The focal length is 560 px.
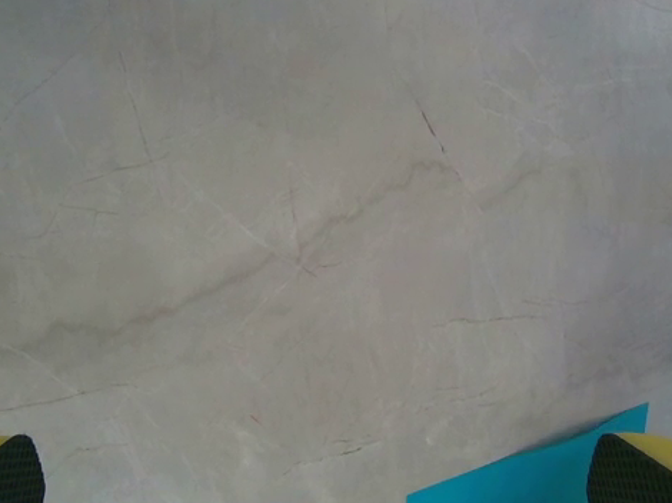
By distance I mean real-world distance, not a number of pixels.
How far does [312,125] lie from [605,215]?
17.6 cm

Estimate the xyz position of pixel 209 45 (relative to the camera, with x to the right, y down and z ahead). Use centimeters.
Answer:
(-3.3, -5.3, 14.3)

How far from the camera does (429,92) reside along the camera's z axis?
193 mm

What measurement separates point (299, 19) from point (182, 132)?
48 millimetres

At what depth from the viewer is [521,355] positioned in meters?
0.247

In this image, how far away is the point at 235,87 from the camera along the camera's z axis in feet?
0.488

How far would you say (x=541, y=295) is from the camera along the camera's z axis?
250 mm

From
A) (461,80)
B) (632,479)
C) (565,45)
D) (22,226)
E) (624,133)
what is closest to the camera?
(632,479)

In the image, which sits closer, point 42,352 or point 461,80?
point 42,352

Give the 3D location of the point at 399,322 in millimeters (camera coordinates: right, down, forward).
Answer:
(22, 25, 198)

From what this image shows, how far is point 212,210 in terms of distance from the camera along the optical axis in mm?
149

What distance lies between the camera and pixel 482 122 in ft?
0.695

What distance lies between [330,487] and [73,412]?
0.303 feet

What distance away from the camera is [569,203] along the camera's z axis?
0.255 metres

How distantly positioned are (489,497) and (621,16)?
225 mm

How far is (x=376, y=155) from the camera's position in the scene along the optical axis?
18.2 centimetres

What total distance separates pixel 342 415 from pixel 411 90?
0.110 metres

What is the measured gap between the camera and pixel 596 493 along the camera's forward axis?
0.306ft

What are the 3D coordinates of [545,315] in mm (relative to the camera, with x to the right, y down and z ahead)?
(93, 28, 254)

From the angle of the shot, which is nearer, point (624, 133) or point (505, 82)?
point (505, 82)

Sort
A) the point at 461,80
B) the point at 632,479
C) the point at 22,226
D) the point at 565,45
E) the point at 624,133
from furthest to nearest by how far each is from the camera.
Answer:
the point at 624,133, the point at 565,45, the point at 461,80, the point at 22,226, the point at 632,479

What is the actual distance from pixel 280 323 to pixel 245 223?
0.033m

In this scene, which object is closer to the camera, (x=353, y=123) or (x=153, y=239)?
(x=153, y=239)
